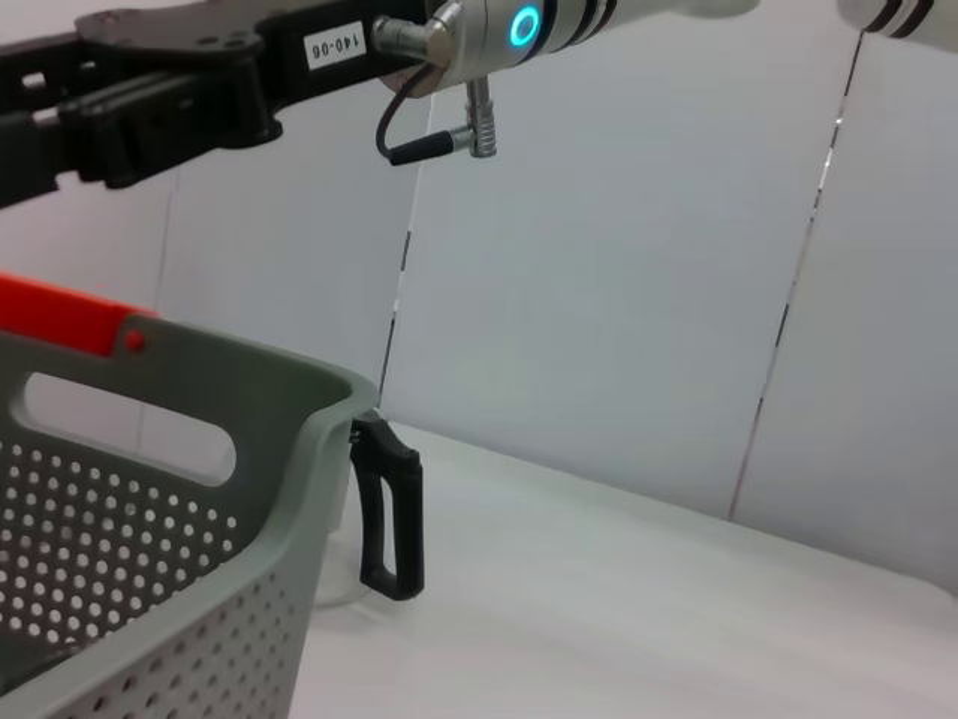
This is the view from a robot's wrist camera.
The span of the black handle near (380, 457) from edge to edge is 3.8 centimeters.
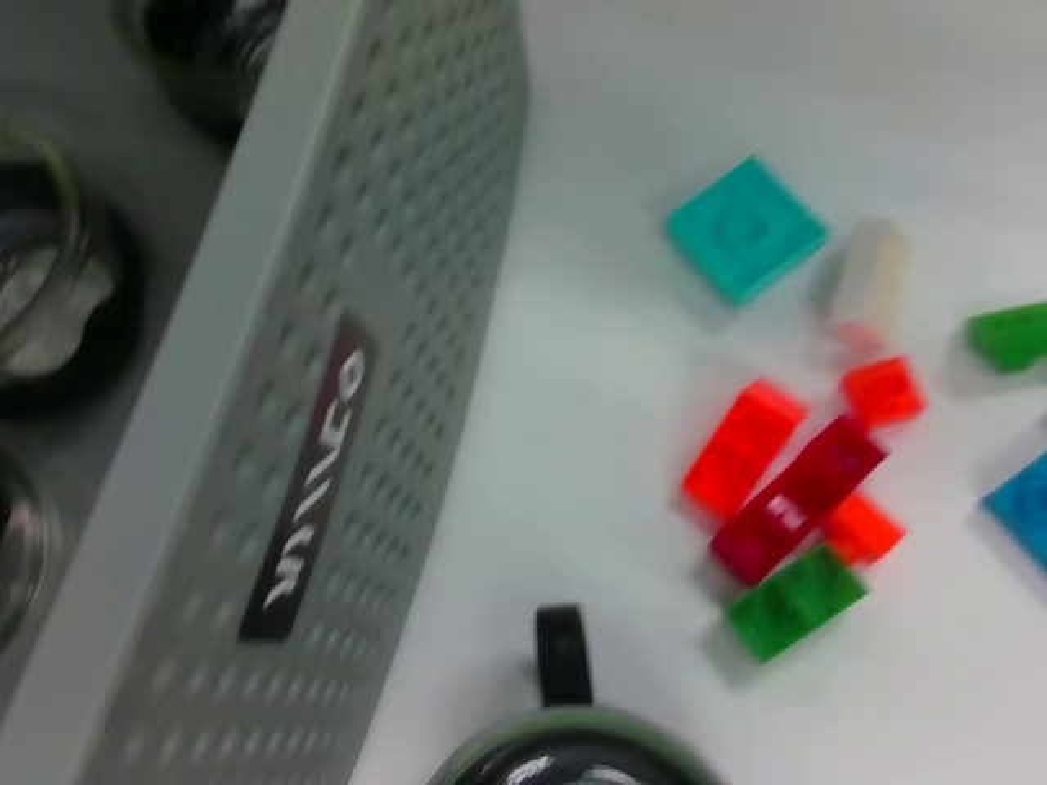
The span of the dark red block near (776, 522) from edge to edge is 1.4 centimeters.
